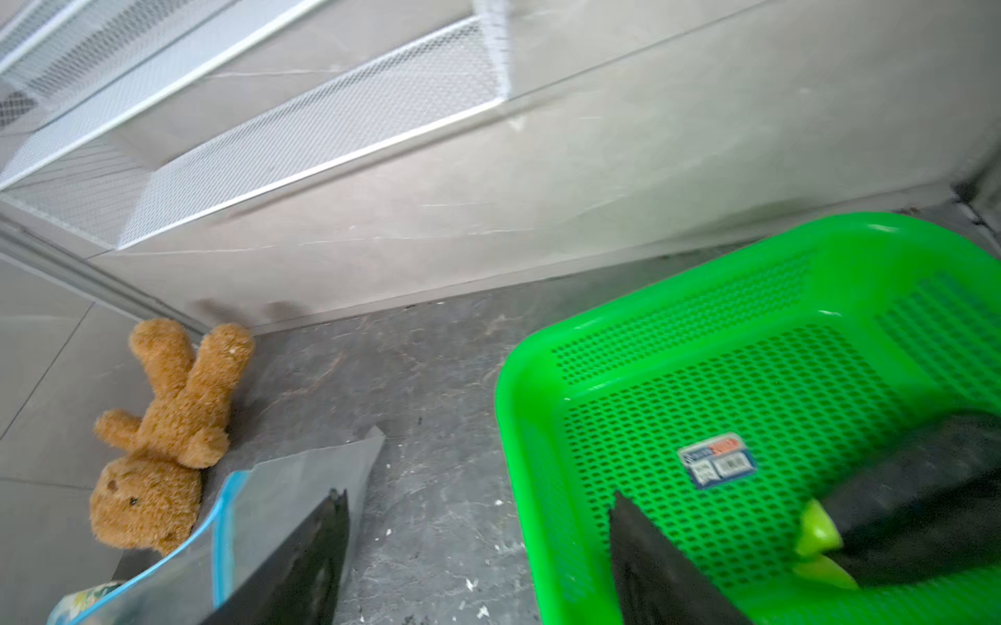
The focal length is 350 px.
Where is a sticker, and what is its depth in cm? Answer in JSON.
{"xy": [717, 461], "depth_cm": 32.1}
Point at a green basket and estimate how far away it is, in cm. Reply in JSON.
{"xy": [821, 339], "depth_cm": 33.8}
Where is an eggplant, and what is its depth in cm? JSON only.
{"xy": [832, 519], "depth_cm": 26.3}
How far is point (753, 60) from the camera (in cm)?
29.4
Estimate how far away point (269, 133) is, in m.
0.323
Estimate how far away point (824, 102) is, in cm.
31.9
